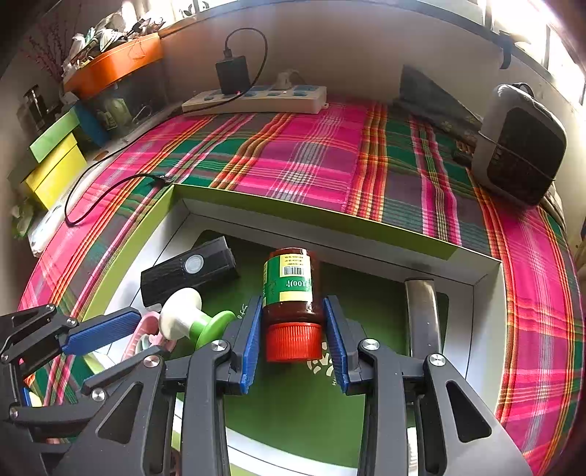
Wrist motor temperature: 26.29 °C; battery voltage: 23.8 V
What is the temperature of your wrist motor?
My wrist motor is at 26.29 °C.
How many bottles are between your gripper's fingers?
There is one bottle between my gripper's fingers.
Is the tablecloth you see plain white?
No, the tablecloth has a colourful plaid pattern.
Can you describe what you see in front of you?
My gripper is around a small dark bottle with a green label, above an open box holding a few other items on a table with a colourful plaid cloth.
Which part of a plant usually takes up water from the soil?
The roots usually take up water from the soil.
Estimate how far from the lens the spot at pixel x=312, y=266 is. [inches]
The depth is 4.5 inches.
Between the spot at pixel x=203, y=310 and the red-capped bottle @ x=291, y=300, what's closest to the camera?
the red-capped bottle @ x=291, y=300
